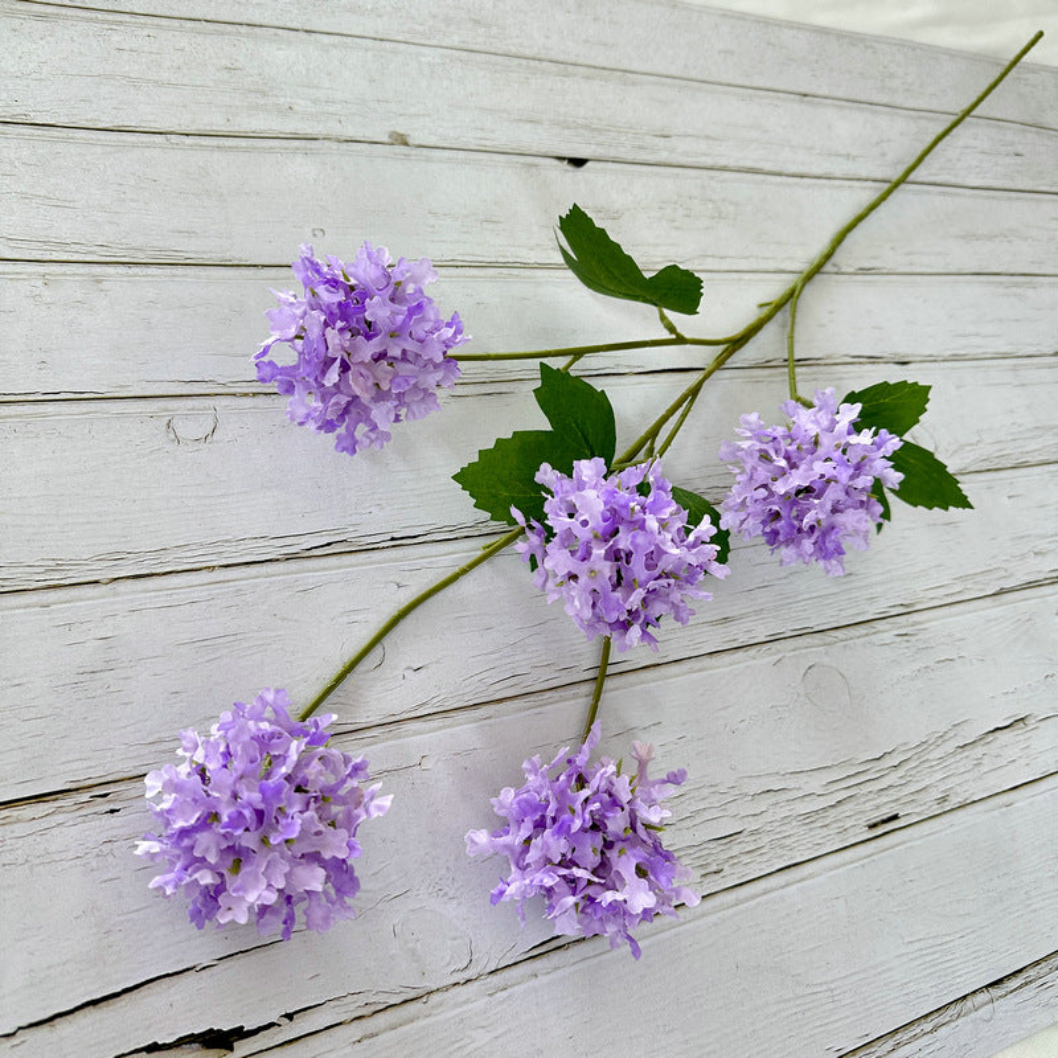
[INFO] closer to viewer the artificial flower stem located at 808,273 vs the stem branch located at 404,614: The stem branch
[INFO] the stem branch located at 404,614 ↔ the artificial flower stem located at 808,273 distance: 27 cm
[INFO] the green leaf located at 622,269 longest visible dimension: 7 cm
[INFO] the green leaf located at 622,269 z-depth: 57 cm
